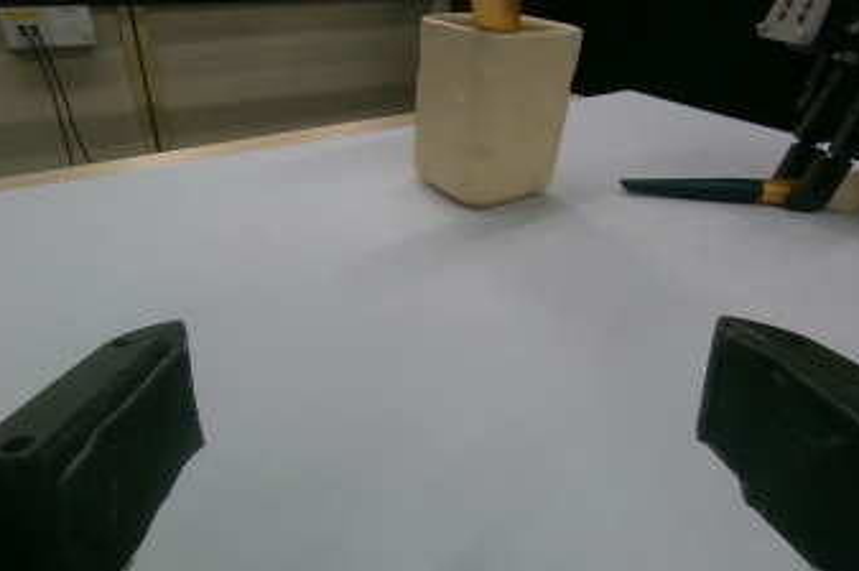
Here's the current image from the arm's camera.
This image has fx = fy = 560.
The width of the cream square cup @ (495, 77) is 9.9 cm.
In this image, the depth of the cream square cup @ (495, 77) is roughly 32.0 cm.
